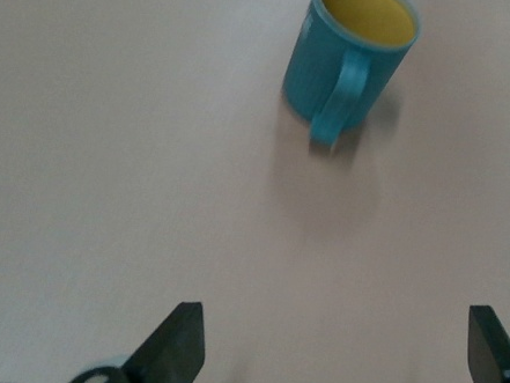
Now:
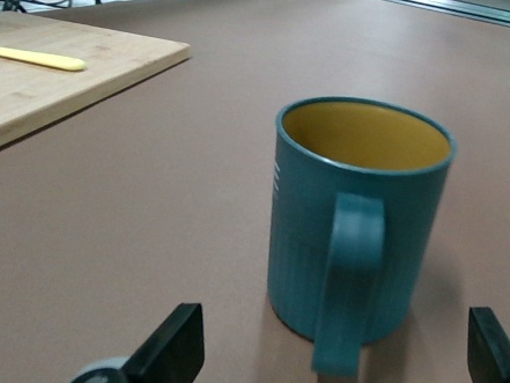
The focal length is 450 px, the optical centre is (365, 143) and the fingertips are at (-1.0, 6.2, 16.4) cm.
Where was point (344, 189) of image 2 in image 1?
[350, 47]
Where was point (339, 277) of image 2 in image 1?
[337, 99]
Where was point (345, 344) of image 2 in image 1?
[332, 128]
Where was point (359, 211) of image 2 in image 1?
[356, 63]
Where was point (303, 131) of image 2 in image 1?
out of view
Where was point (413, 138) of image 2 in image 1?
[395, 17]
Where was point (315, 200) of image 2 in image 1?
[331, 49]
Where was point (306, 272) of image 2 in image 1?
[315, 84]
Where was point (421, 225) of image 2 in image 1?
[385, 77]
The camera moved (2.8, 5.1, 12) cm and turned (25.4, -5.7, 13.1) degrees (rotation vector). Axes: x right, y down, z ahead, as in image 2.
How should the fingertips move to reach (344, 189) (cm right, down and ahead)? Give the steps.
Same point in image 1: (350, 47)
Lens distortion: small
Without the rotation = (350, 47) rotated by (-25.4, 5.7, -13.1) degrees = (397, 249)
Parallax in y = 249 - 189 = 60 px
Pixels from centre = 249 - 143 = 106 px
Depth = (focal length · move down - pixels from centre · move ahead) / parallax = (450 · 5.1 - 106 · 12) / 60 = (2295 - 1272) / 60 = 1023 / 60 = 17.1 cm
Right of the camera = (x - centre x) · depth / focal length = (344 - 365) · 17.1 / 450 = -0.8 cm
Down from the camera = (y - centre y) · depth / focal length = (189 - 143) · 17.1 / 450 = 1.7 cm
Offset = (right, down, depth) - fingertips = (-0.8, 1.7, 17.1) - (-1.0, 6.2, 16.4) = (0.2, -4.5, 0.7) cm
Between the fingers? no
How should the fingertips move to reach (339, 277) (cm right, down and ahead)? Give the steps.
Same point in image 1: (337, 99)
Lens distortion: small
Without the rotation = (337, 99) rotated by (-25.4, 5.7, -13.1) degrees = (396, 306)
Parallax in x = 396 - 339 = 57 px
Pixels from centre = 396 - 365 = 31 px
Depth = (focal length · move right - pixels from centre · move ahead) / parallax = (450 · 2.8 - 31 · 12) / 57 = (1260 - 372) / 57 = 888 / 57 = 15.6 cm
Right of the camera = (x - centre x) · depth / focal length = (339 - 365) · 15.6 / 450 = -0.9 cm
Down from the camera = (y - centre y) · depth / focal length = (277 - 143) · 15.6 / 450 = 4.6 cm
Offset = (right, down, depth) - fingertips = (-0.9, 4.6, 15.6) - (-1.0, 6.2, 16.4) = (0.1, -1.6, -0.8) cm
Between the fingers? maybe
